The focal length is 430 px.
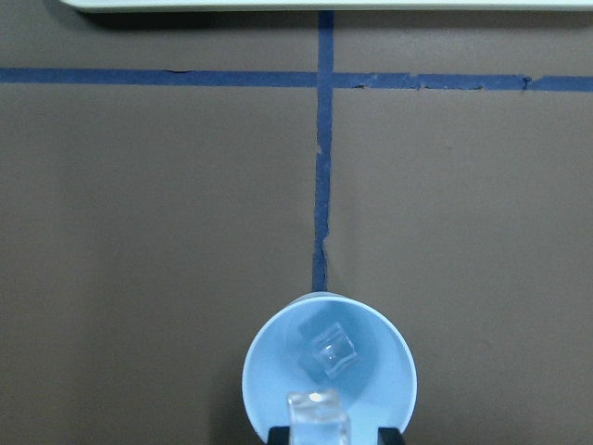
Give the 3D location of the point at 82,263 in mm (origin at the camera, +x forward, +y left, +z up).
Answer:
(275, 138, -27)

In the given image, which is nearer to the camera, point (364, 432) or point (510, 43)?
point (364, 432)

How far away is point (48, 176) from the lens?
0.276 m

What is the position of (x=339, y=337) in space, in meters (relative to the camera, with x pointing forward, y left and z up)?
(0.262, -0.026, -0.072)

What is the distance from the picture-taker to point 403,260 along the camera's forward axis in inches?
10.66

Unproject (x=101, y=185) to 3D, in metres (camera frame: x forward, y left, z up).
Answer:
(0.275, 0.126, 0.023)

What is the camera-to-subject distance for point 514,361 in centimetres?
26.8

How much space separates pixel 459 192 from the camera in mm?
270

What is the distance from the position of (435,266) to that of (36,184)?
0.260 m

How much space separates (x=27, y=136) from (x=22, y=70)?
43mm

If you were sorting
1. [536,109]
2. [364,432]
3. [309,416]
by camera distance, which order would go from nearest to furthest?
[309,416], [364,432], [536,109]

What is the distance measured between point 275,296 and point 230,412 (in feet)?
0.259

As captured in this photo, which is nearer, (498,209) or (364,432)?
(364,432)

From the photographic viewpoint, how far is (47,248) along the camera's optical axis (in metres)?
0.276

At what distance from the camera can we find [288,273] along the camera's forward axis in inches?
10.71

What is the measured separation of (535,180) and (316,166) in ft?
0.452

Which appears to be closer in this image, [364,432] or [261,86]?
[364,432]

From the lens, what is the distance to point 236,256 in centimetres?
27.3

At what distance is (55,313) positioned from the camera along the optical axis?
27.5 centimetres

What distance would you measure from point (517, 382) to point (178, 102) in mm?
278

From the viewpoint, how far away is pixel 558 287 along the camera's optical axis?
10.57 inches

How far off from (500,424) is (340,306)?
12.9 centimetres

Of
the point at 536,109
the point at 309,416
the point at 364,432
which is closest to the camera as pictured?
the point at 309,416
